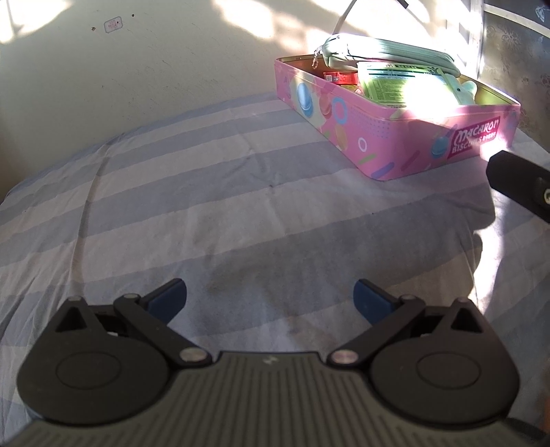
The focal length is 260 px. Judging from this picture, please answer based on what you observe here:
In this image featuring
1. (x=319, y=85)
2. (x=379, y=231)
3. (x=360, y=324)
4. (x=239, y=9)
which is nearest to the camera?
(x=360, y=324)

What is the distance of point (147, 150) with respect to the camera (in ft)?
1.070

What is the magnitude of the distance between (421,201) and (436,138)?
6.5 cm

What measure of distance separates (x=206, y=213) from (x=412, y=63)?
0.327 m

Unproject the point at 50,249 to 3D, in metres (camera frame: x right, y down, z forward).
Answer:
(-0.249, 0.032, 0.211)

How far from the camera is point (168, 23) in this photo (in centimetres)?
31.5

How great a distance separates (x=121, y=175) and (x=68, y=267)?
0.143 m

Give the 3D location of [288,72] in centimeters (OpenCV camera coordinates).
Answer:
(2.7, -21.4, 32.3)

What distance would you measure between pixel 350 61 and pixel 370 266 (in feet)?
0.891

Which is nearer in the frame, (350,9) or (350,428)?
(350,428)

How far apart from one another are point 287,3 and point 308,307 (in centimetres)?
48.5

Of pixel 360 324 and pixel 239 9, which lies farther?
pixel 239 9

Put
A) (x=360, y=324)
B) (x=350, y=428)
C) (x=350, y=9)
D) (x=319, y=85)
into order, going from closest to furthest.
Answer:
(x=350, y=428)
(x=360, y=324)
(x=319, y=85)
(x=350, y=9)

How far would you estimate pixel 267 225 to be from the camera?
198 millimetres

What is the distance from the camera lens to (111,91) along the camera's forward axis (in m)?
0.366

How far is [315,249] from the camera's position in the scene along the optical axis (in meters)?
0.176

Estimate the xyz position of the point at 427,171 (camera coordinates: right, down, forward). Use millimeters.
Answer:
(160, -50, 221)

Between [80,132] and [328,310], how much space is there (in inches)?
21.16

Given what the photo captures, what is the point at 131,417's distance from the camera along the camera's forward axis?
3.7 cm

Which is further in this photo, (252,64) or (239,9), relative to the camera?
(252,64)

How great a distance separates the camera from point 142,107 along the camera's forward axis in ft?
1.345

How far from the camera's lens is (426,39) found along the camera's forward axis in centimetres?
41.9

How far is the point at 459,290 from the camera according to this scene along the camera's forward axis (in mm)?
135
